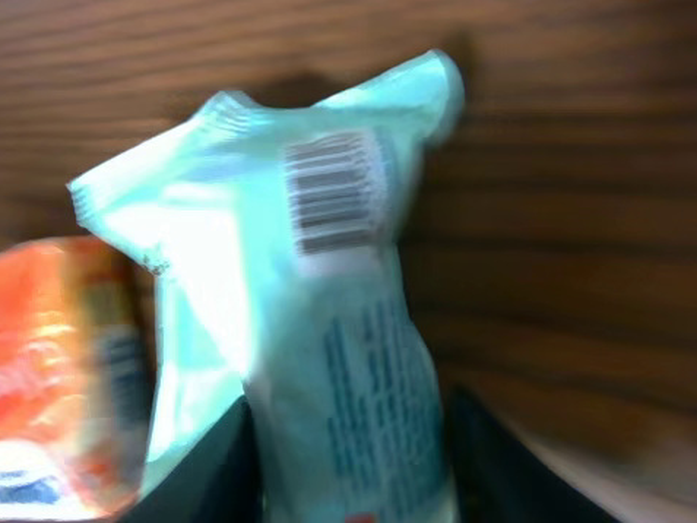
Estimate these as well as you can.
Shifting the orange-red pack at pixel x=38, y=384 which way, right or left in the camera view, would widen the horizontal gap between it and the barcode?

Left.

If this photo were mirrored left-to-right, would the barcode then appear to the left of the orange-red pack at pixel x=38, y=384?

Yes.

